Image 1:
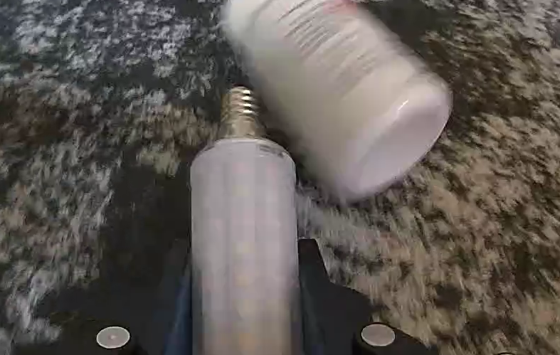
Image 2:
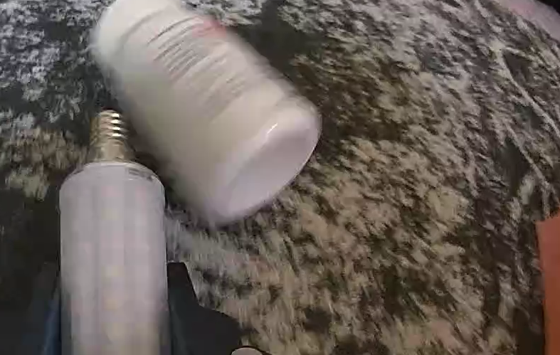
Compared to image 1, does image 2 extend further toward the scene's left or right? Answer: right
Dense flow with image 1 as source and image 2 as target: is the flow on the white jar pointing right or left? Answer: left
